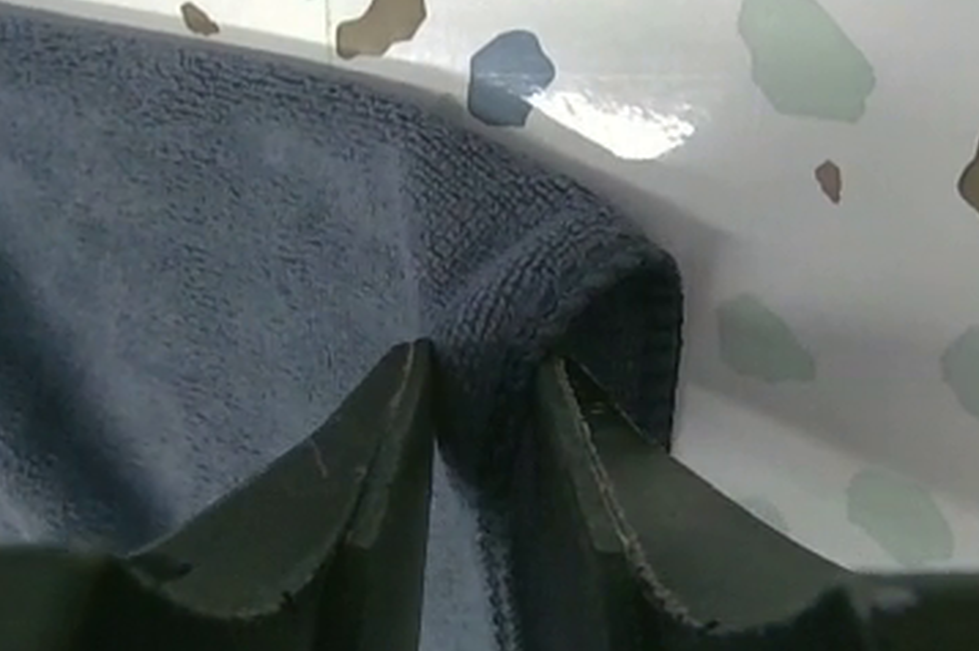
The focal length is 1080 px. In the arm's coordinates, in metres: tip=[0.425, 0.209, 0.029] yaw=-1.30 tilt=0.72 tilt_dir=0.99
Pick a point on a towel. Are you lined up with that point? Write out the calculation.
Towel: pixel (34, 272)
Where the gripper would land if lowered straight down: (479, 370)
Gap right in the picture ≈ -0.108 m
Gap up in the picture ≈ -0.011 m (measured parallel to the ground, though from here the point appears above the landing spot)
Picture right, in the arm's axes = (cos(yaw), sin(yaw)) = (cos(-1.30), sin(-1.30)) = (0.267, -0.964)
Picture up, in the arm's axes = (-sin(yaw), cos(yaw)) = (0.964, 0.267)
Move = gap right × picture right + gap up × picture up = -0.108 × (0.267, -0.964) + (-0.011) × (0.964, 0.267) = (-0.039, 0.101) m
Target = tip + move = (0.425, 0.209) + (-0.039, 0.101) = (0.386, 0.310) m
Distance to move = √((-0.039)² + 0.101²) = 0.108 m
Lined up (within 0.02 m)? 0.108 ≥ 0.02, so no
